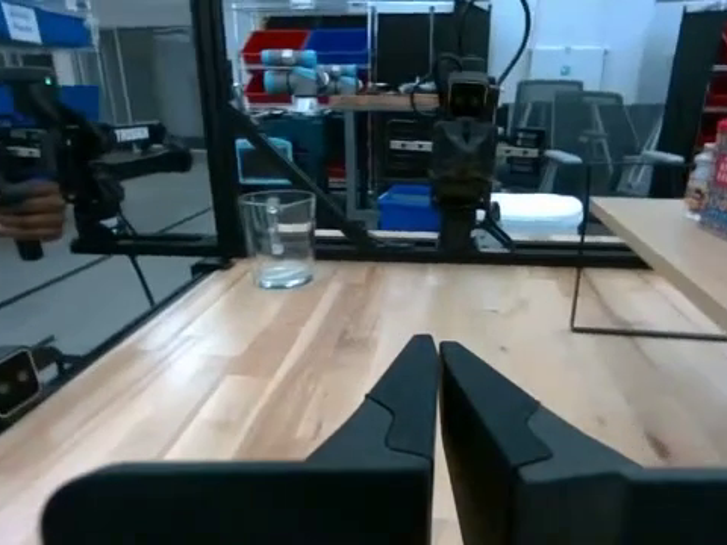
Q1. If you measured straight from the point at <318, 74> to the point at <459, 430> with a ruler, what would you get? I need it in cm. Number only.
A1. 293.7

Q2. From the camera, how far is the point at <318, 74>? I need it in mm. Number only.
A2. 2778

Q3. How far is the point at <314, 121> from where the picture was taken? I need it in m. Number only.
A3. 2.649

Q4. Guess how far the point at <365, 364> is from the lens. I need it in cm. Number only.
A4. 47.9

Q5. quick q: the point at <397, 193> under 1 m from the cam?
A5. No.

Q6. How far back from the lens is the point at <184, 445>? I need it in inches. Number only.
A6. 14.7

